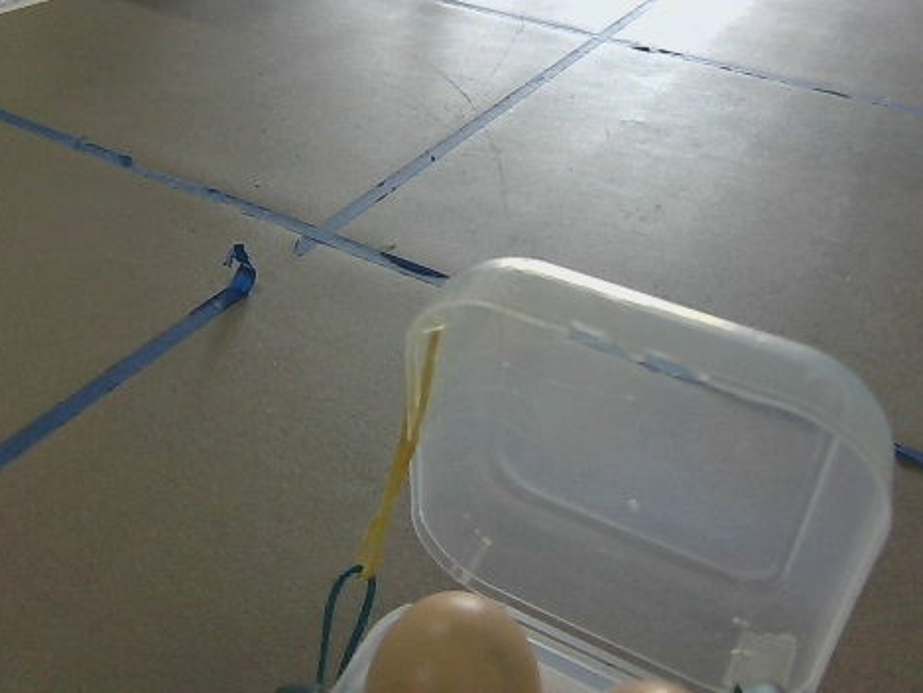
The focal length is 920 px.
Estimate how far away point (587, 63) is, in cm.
73.0
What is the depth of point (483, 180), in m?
0.538
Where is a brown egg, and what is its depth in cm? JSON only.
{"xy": [455, 642], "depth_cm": 20.8}
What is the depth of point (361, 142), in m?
0.568
